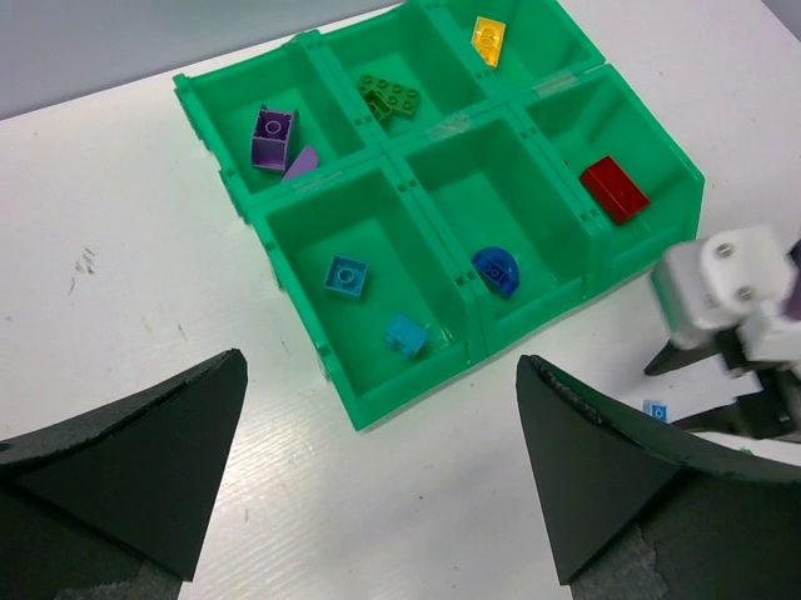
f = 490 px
Suppose the purple brick @ (272, 136) stays put and the red brick @ (613, 188) gets nudged away from it. Seen from the camera, does the red brick @ (613, 188) slide right or left?
(a) right
(b) left
(a) right
A lid slides in horizontally and hides the red brick @ (613, 188) only after hiding the purple brick @ (272, 136). From which side of the image does it enter: left or right?
(a) right
(b) left
(b) left
